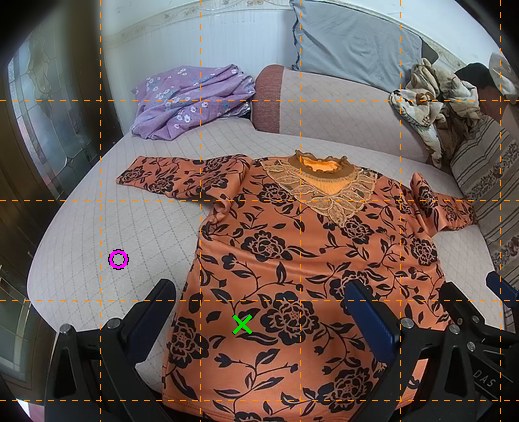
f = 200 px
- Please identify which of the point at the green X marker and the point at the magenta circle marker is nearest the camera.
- The point at the green X marker
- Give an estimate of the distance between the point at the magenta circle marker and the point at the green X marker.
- Around 229 millimetres
